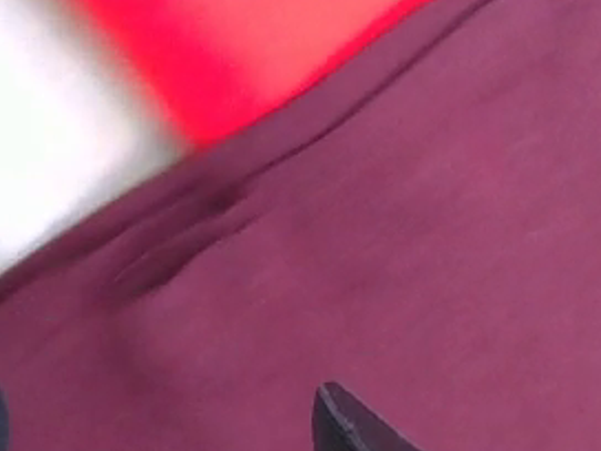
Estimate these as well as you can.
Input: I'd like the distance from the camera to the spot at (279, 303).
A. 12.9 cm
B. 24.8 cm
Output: B. 24.8 cm
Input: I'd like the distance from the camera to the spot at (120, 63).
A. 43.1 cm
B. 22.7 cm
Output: B. 22.7 cm
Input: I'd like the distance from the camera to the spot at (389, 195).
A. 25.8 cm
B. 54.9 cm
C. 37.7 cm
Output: A. 25.8 cm
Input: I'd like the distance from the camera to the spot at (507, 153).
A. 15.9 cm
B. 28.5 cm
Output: B. 28.5 cm
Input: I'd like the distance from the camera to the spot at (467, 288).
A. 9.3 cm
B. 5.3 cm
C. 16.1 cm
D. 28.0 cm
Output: D. 28.0 cm
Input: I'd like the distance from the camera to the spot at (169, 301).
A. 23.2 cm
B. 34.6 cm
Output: A. 23.2 cm
